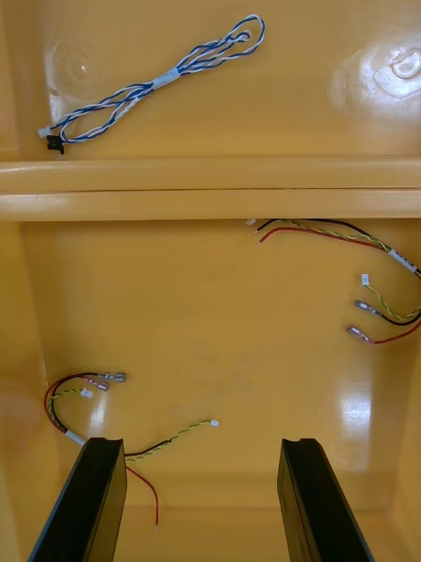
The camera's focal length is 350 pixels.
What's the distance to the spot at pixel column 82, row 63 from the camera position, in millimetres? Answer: 219 mm
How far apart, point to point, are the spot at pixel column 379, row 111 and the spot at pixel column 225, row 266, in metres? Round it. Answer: 0.14 m
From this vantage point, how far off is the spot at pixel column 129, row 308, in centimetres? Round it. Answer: 27 cm
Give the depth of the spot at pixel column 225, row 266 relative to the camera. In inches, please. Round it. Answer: 10 in
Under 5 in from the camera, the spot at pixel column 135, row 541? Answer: no
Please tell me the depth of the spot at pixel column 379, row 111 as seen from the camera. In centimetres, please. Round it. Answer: 22 cm
